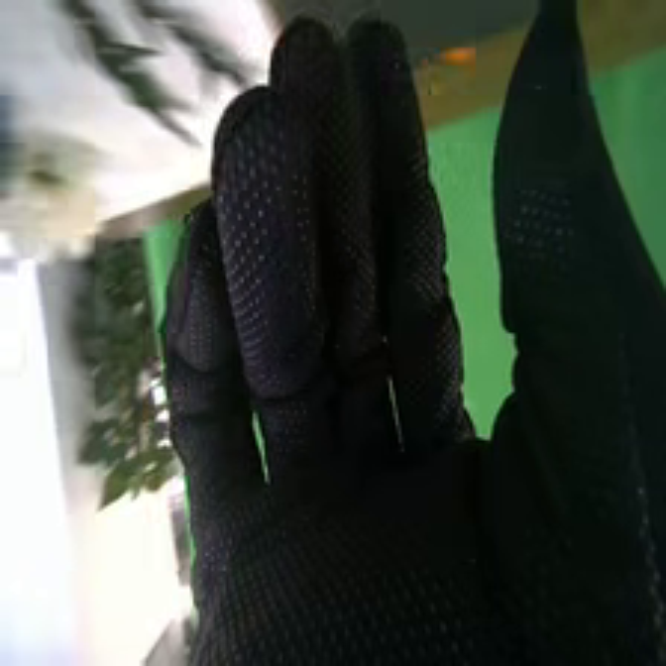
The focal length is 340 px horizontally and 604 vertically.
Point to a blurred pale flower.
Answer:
(52,194)

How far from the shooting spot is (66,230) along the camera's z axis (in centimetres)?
26.0
